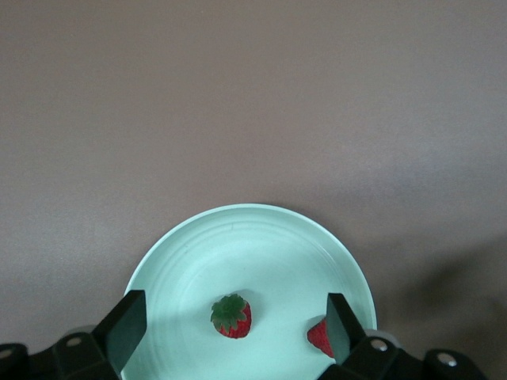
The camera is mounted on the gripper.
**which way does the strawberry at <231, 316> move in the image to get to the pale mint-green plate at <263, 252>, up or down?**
Up

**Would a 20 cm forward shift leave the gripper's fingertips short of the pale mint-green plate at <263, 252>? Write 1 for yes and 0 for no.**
0

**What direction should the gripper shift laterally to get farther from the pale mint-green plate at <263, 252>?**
Left

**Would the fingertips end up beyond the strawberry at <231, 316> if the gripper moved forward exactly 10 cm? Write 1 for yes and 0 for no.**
1

